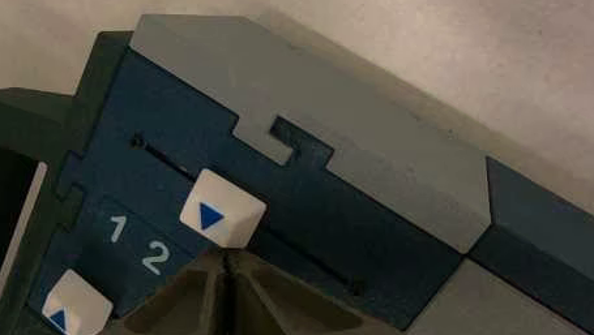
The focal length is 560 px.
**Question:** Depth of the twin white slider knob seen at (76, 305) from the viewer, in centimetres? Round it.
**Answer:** 16 cm

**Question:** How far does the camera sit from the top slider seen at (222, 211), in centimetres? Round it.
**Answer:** 14 cm

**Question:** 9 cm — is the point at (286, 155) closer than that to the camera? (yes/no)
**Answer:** no

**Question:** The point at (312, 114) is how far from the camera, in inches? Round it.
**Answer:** 6 in

